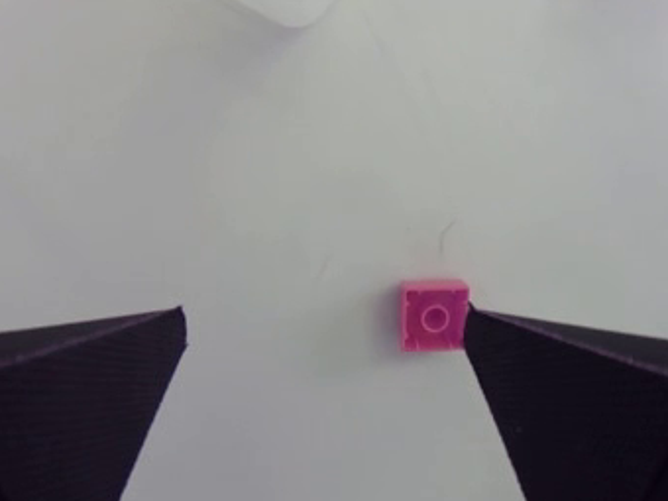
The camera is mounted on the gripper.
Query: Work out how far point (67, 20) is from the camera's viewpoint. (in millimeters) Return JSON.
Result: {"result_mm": 220}
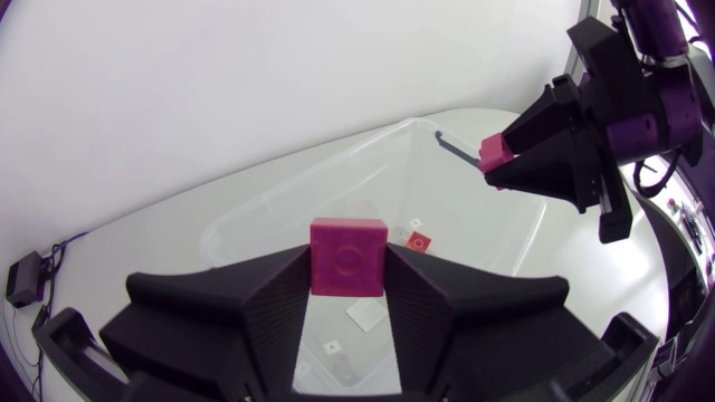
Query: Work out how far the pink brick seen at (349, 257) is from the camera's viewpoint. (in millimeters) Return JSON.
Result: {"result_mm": 98}
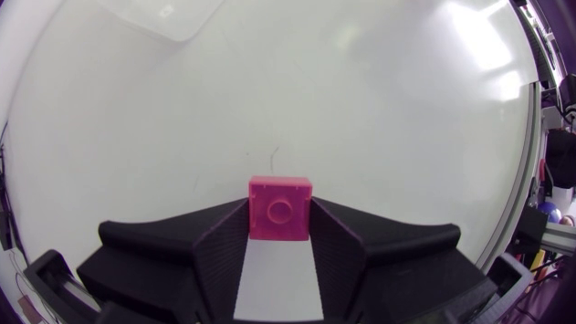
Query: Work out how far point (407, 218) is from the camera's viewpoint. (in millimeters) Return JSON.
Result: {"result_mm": 163}
